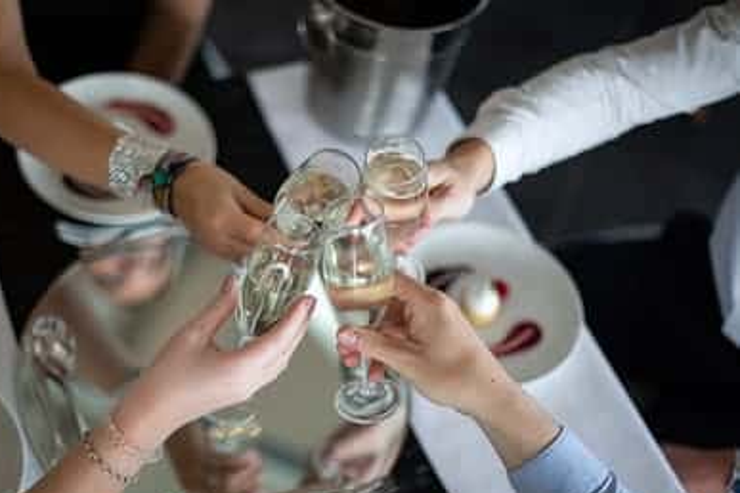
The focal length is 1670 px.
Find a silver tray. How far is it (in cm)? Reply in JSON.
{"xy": [138, 341], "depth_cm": 175.4}
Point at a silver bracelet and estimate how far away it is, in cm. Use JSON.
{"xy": [132, 163], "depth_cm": 174.6}
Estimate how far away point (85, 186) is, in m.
1.840
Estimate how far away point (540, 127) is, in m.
1.814
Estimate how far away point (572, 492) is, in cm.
154.5
